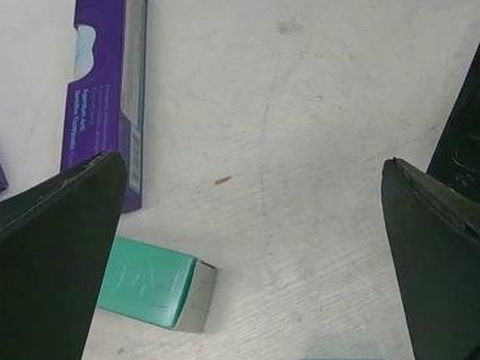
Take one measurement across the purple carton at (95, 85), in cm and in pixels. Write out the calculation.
Actual size ≈ 5.3 cm
Opposite edges: (69, 85), (143, 87)
Size in pixels = √((143 − 69)² + (87 − 85)²) = 74 px
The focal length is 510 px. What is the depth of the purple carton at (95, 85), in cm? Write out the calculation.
Distance from the camera = focal length × actual size ÷ size in pixels = 510 × 5.3 ÷ 74 = 36.5 cm
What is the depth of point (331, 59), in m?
0.378
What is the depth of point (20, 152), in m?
0.394
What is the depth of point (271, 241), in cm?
32.7
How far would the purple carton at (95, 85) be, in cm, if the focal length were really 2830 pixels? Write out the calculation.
Distance from the camera = focal length × actual size ÷ size in pixels = 2830 × 5.3 ÷ 74 = 202.7 cm
